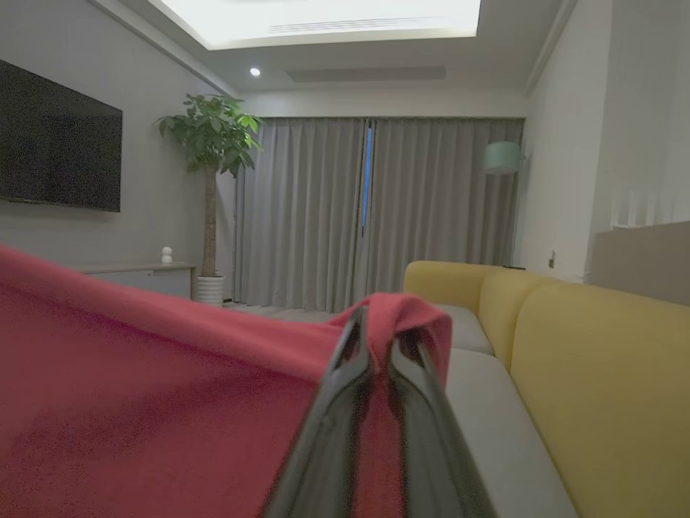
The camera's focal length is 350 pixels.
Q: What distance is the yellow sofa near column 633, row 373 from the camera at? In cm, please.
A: 49.6 cm.
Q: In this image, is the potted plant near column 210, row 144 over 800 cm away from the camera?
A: No.
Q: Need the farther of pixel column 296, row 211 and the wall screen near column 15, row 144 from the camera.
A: Pixel column 296, row 211.
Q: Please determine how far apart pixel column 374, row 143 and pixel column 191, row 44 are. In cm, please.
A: 178.1 cm.
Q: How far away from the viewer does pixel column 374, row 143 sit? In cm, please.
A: 367.7 cm.
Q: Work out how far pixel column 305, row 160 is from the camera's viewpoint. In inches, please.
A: 152.5 in.
